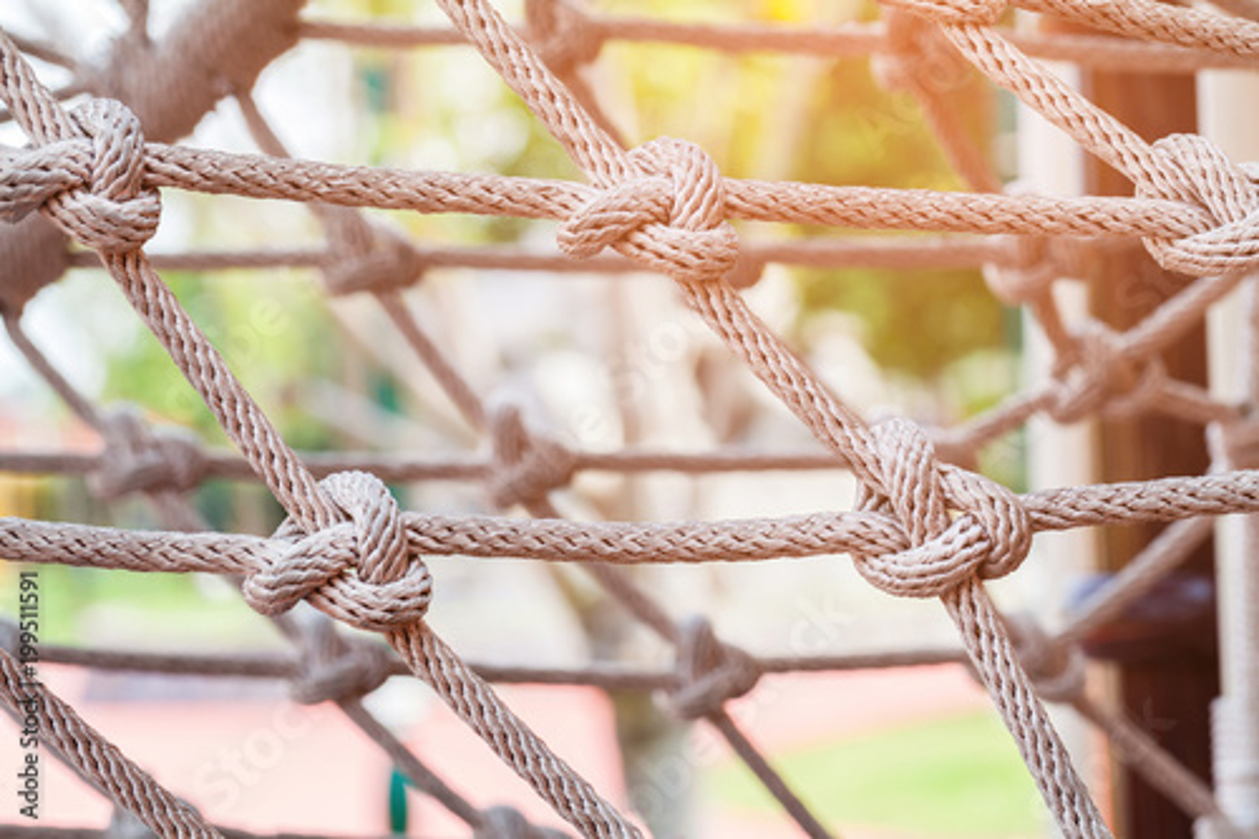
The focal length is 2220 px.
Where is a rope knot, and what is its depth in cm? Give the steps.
Pixel: (348, 563)
Endpoints: (242, 585), (416, 550)
Size in the image = sqrt((416 - 242)^2 + (585 - 550)^2) = 177 px
True size ≈ 6.6 cm
Depth = focal length * true size / size in the image = 2220 * 6.6 / 177 = 82.8 cm
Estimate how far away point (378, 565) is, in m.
0.826
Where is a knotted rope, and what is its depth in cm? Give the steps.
Pixel: (660, 215)
Endpoints: (560, 225), (723, 210)
Size in the image = sqrt((723 - 560)^2 + (225 - 210)^2) = 164 px
True size ≈ 6.2 cm
Depth = focal length * true size / size in the image = 2220 * 6.2 / 164 = 83.9 cm
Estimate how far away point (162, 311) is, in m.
0.826
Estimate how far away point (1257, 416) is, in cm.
125.2
